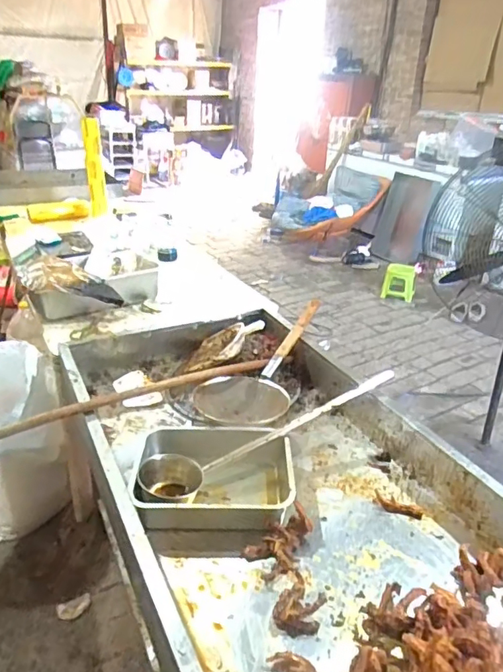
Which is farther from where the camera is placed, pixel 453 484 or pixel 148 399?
pixel 148 399

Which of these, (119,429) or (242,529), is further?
(119,429)

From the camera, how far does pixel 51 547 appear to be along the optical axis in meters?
2.009

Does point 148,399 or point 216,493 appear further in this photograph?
point 148,399

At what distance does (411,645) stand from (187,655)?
1.378 feet

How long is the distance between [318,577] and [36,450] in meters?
1.214

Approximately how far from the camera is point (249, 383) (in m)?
1.731

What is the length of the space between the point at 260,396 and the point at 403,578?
72.5cm

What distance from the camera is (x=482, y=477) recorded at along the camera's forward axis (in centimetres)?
122.1

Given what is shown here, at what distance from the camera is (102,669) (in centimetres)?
158.3

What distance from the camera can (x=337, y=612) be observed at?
1.048m

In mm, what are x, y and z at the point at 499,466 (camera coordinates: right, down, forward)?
(1141, 602, 2385)

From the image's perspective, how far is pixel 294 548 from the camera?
119.0cm

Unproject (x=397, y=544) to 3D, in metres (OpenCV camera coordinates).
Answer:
(0.348, 0.496, 1.234)

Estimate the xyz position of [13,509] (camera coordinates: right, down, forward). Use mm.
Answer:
(-952, 695, 2072)

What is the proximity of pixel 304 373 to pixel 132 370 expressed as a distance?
61.9 cm

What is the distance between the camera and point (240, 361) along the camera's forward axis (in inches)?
70.83

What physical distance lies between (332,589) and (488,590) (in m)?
0.320

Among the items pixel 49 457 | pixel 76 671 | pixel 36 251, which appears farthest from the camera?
pixel 36 251

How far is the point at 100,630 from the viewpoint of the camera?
67.77 inches

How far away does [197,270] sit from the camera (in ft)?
7.988

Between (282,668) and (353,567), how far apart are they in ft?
0.966

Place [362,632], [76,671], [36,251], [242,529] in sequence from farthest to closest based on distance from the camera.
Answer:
[36,251] > [76,671] > [242,529] > [362,632]
